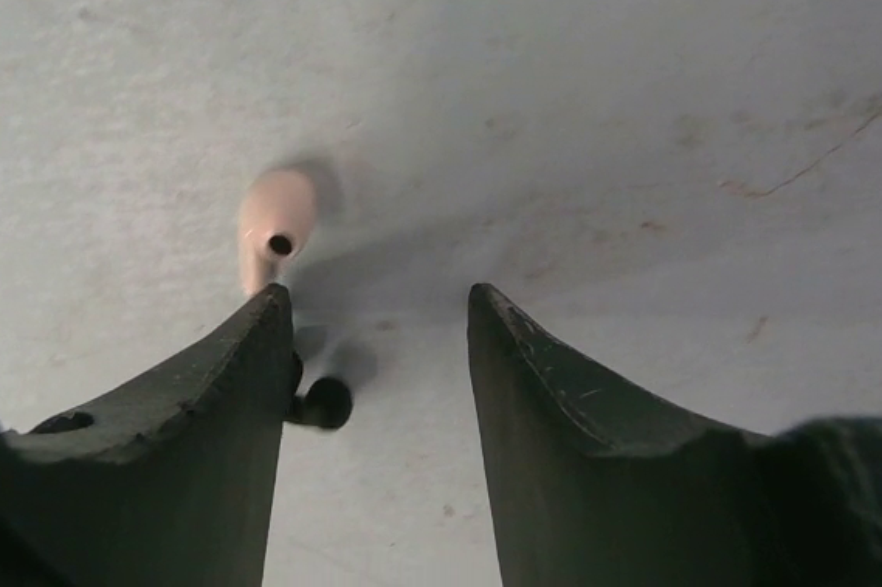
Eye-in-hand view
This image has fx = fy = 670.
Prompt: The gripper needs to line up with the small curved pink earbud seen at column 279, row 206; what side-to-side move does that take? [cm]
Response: Left 2 cm.

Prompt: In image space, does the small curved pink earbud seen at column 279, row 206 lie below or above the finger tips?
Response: Above.

